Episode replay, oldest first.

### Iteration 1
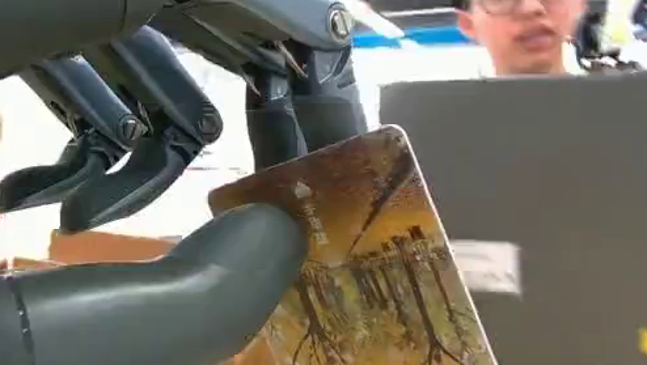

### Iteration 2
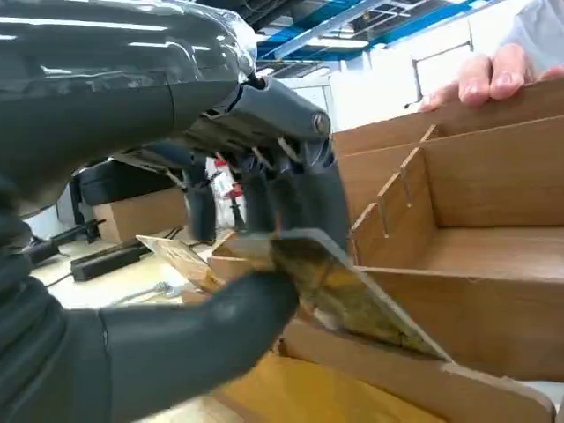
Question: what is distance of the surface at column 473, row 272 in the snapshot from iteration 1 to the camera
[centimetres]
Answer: 32.9 cm, roughly.

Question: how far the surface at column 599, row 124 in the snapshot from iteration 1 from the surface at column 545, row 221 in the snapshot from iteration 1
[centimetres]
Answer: Roughly 5.8 cm in a straight line.

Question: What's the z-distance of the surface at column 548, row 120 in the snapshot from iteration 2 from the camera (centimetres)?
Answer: The camera is 16.6 cm from the surface at column 548, row 120 in the snapshot from iteration 2.

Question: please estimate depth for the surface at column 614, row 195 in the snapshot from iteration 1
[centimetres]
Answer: Its depth is about 29.3 cm.

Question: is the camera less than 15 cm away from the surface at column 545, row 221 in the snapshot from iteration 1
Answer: No.

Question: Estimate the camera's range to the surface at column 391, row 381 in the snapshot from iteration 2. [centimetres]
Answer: It's about 11.2 cm away.

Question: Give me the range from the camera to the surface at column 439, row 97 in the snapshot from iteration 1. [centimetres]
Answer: I'd say 31.7 cm.

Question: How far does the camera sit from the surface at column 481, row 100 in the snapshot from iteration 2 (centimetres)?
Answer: About 20.2 cm from the camera.

